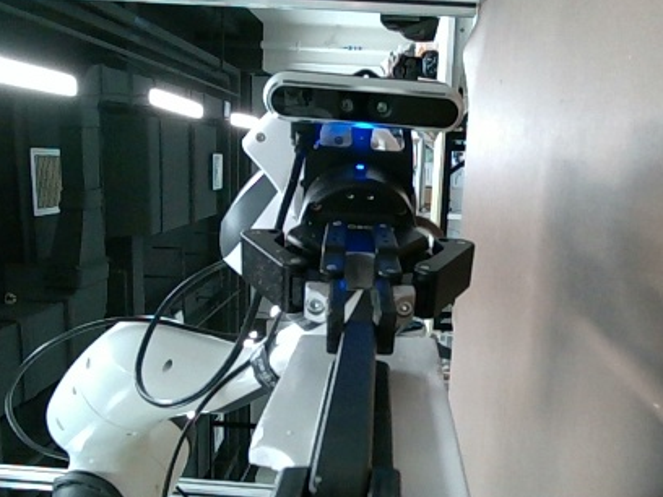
Relative to the camera, point 556,377 sits at a depth of 520mm.
The range from the camera to point 335,210 is 322mm.
The estimated depth of point 134,411 from the camera is 616mm.
Point 556,377 lies at a distance from point 519,298 of about 180mm.
The estimated depth of point 264,255 from the camera is 320mm.
From the viewpoint of this photo, point 519,298 is 690mm away.
